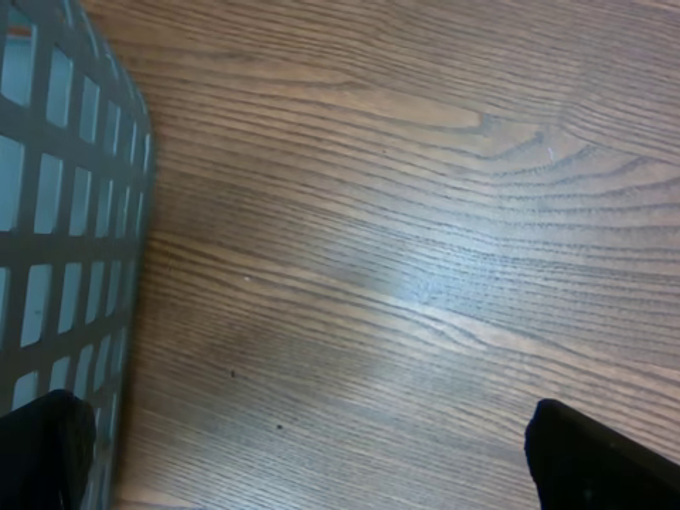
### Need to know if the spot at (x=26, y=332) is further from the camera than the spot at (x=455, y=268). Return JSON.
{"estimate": false}

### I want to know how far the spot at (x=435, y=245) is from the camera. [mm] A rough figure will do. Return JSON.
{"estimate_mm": 293}

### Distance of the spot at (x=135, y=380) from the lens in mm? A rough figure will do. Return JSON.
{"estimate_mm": 289}

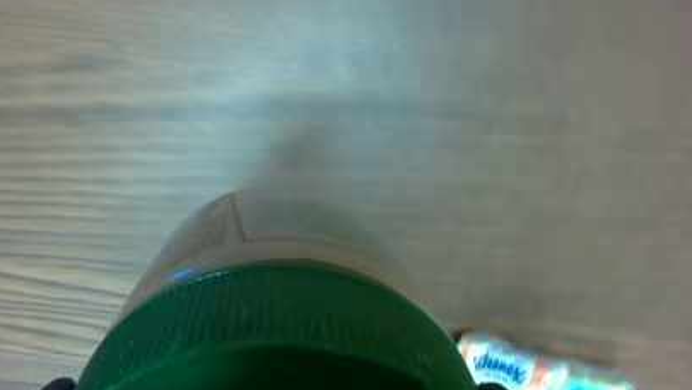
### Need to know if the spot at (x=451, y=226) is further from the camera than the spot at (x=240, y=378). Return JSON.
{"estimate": true}

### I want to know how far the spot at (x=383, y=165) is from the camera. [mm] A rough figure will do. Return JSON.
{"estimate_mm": 314}

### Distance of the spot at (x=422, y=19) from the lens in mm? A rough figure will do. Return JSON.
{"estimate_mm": 306}

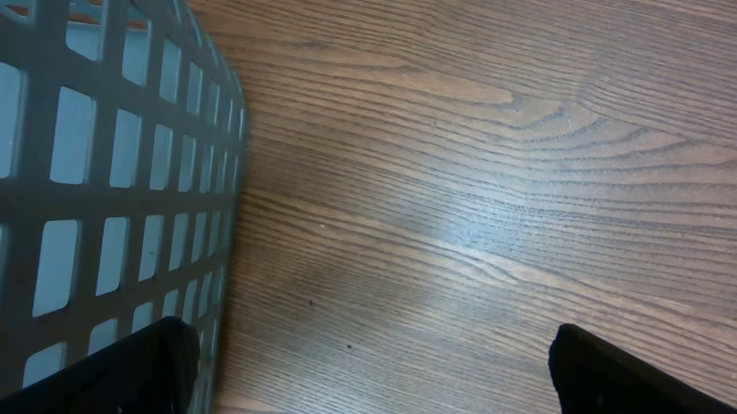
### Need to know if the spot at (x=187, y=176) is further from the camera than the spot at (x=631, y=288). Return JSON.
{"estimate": false}

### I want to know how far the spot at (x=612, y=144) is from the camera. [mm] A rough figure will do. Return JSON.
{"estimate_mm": 282}

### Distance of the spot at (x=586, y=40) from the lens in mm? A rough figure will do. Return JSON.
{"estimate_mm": 284}

